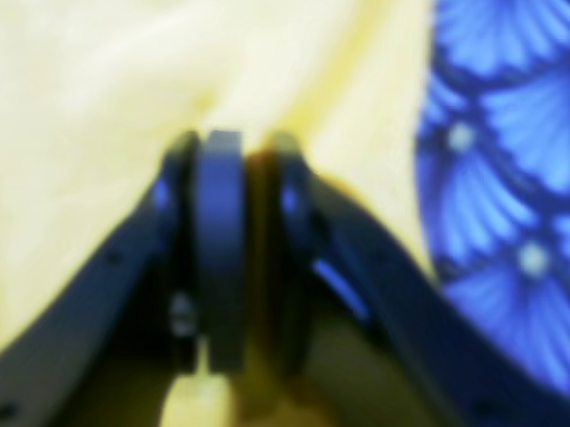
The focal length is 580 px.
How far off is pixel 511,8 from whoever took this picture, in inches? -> roughly 4.7in
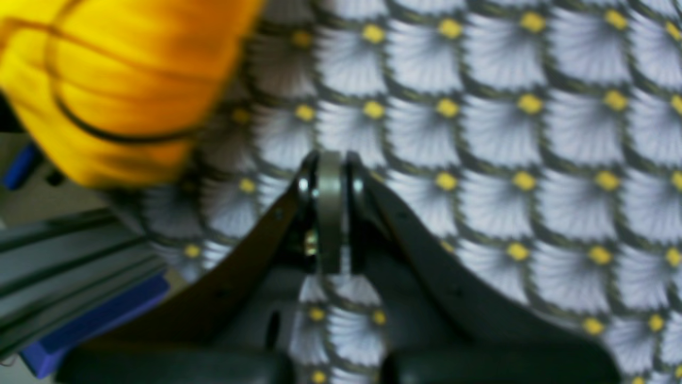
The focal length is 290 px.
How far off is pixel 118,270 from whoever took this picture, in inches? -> roughly 8.6in
